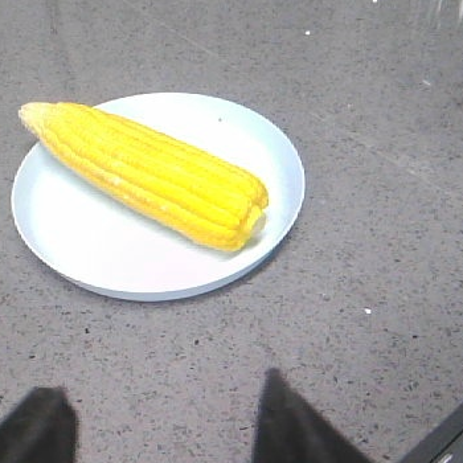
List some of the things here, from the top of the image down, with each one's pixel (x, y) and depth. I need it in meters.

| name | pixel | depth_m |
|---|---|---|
| yellow corn cob | [208, 199] | 0.362 |
| white plate | [98, 244] | 0.396 |

